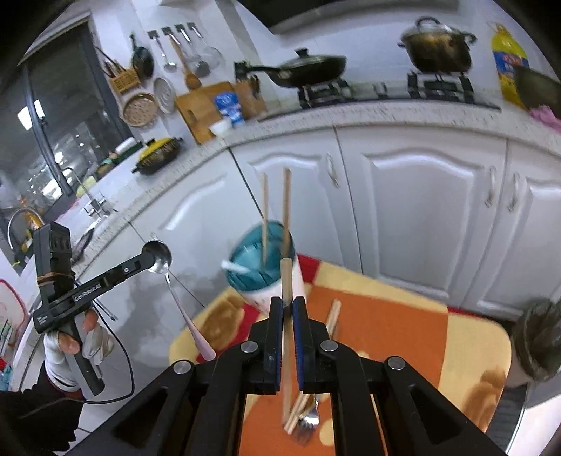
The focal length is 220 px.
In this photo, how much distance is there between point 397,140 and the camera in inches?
15.96

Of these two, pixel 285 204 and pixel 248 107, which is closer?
pixel 285 204

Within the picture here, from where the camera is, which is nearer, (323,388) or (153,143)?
(323,388)

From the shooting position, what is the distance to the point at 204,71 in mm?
802

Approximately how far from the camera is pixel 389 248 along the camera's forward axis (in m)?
0.67

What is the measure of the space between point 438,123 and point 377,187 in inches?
10.30

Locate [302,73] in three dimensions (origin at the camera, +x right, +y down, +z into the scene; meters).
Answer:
(0.066, -0.590, 0.549)

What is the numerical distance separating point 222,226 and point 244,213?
0.12 meters

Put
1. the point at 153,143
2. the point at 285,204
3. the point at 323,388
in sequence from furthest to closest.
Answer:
the point at 153,143
the point at 285,204
the point at 323,388

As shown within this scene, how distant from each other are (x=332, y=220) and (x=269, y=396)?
60.0 centimetres

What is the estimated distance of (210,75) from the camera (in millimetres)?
843

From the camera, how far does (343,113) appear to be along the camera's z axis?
0.41 m

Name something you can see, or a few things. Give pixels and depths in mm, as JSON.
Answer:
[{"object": "spoon", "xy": [159, 257], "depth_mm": 223}, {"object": "chopstick", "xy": [287, 280], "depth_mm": 131}]

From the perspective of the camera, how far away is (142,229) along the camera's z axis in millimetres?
579

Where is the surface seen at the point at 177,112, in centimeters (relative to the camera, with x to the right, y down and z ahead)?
(-52.1, -67.7, 81.7)

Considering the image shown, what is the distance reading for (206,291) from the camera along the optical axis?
820 millimetres

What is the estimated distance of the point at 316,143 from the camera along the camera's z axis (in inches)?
21.51

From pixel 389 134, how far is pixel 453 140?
155 mm
